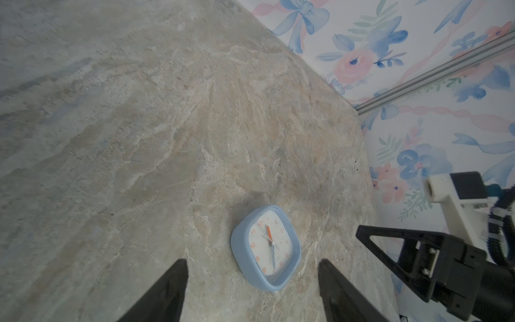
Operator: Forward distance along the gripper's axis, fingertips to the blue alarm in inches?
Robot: 4.4 inches in the pointing direction.
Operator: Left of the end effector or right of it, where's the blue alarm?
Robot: Going by the photo, right.
